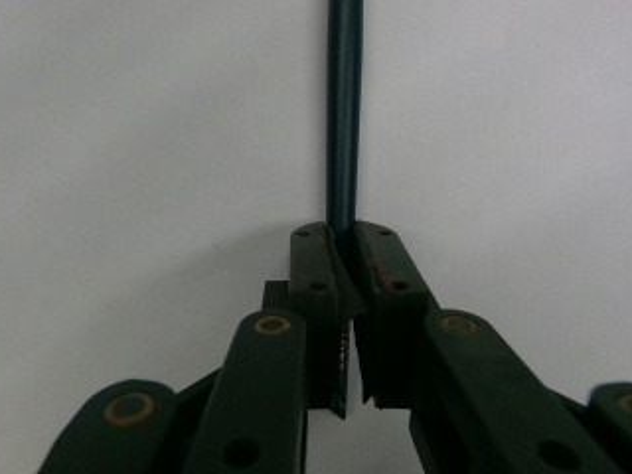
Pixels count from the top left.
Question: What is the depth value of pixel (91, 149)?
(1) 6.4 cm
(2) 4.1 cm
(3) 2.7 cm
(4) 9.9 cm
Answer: 4

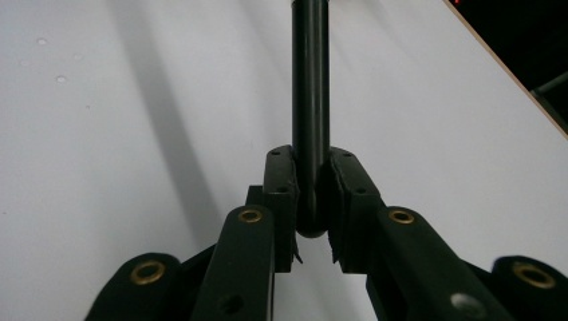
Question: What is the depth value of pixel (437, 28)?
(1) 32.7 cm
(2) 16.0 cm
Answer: 1

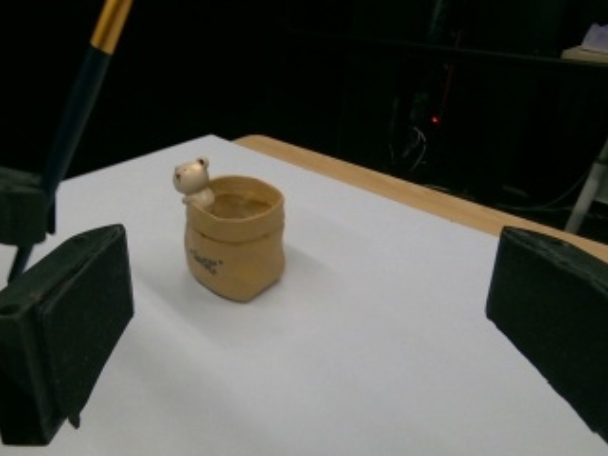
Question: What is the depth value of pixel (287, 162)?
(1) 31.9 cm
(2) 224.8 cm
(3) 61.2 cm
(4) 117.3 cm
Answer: 3

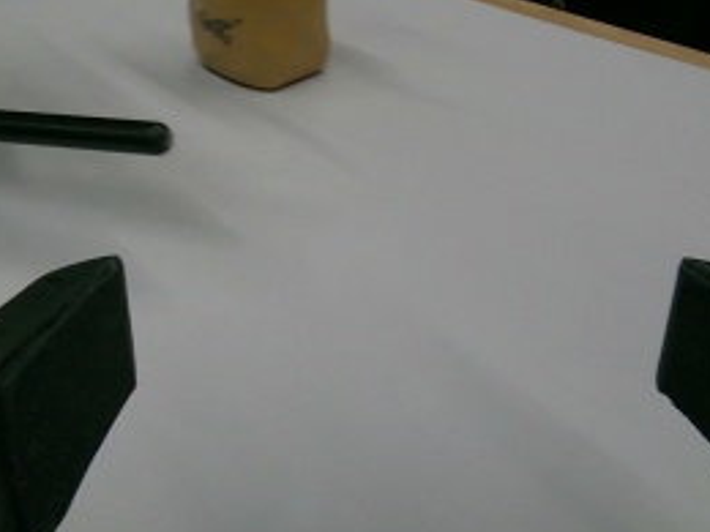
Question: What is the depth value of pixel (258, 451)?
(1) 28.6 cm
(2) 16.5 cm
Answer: 2

